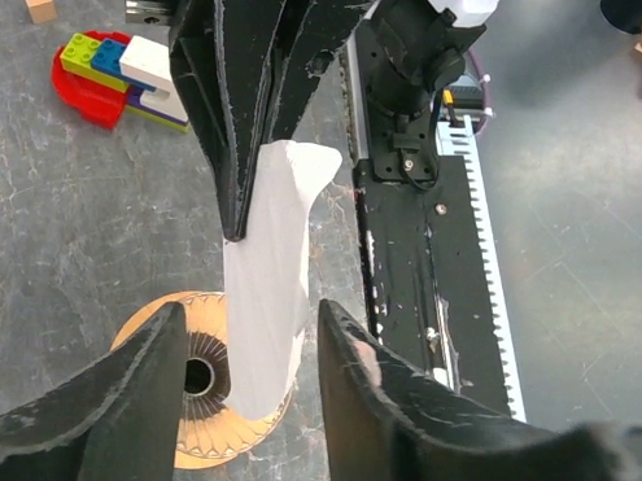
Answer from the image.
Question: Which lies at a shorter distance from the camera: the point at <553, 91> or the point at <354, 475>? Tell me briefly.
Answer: Should be the point at <354, 475>.

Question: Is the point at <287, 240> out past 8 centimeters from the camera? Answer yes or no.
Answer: yes

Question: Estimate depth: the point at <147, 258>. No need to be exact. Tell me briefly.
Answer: 49 centimeters.

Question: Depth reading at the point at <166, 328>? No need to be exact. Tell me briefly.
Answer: Roughly 12 centimeters.

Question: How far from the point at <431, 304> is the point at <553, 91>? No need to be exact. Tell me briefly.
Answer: About 30 centimeters, straight-line.

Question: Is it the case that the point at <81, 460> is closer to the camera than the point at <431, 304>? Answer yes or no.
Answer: yes

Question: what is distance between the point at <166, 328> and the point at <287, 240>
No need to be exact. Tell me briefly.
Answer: About 7 centimeters, straight-line.

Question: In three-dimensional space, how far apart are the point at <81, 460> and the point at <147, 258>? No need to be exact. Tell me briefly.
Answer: ~45 centimeters

